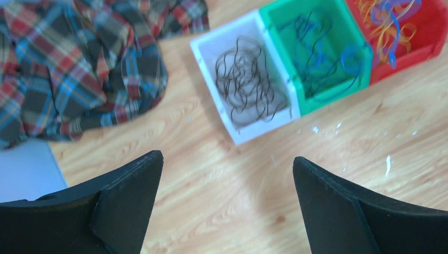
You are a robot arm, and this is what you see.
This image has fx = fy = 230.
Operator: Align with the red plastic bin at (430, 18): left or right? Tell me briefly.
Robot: Pretty sure it's right.
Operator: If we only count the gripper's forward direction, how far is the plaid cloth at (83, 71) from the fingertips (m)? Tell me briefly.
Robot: 0.257 m or so.
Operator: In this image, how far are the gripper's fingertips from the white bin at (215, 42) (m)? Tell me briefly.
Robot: Looks like 0.279 m.
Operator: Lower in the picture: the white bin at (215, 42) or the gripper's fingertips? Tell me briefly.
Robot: In the picture, the gripper's fingertips appear lower than the white bin at (215, 42).
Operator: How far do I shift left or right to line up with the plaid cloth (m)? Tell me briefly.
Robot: About 0.267 m left.
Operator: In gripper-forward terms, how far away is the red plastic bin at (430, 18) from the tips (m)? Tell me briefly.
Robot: Estimated 0.275 m.
